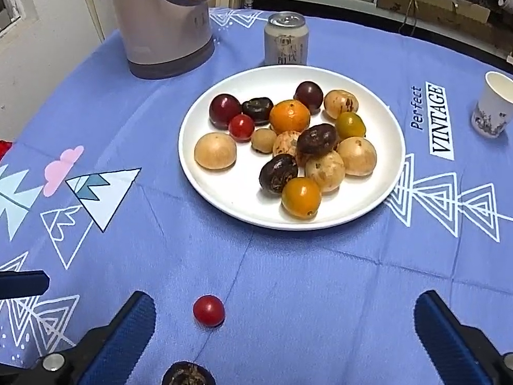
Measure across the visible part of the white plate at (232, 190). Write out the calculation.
Physical size ≈ 25.3 cm
Opposite edges: (178, 144), (404, 151)
Size in the image = √((404 − 178)² + (151 − 144)²) = 226 px
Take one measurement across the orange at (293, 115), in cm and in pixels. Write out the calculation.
Physical size ≈ 4.7 cm
Opposite edges: (269, 118), (310, 114)
Size in the image = √((310 − 269)² + (118 − 114)²) = 41 px
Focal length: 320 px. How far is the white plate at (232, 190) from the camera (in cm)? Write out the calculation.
Distance = focal length × physical size / size in the image = 320 × 25.3 / 226 = 35.8 cm
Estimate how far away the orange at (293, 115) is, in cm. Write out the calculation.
Distance = focal length × physical size / size in the image = 320 × 4.7 / 41 = 36.7 cm
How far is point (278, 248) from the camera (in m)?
0.31
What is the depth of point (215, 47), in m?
0.51
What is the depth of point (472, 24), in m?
0.98
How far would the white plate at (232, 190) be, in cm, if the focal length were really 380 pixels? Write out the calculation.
Distance = focal length × physical size / size in the image = 380 × 25.3 / 226 = 42.5 cm
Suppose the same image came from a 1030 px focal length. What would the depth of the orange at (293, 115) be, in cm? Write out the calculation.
Distance = focal length × physical size / size in the image = 1030 × 4.7 / 41 = 118.1 cm
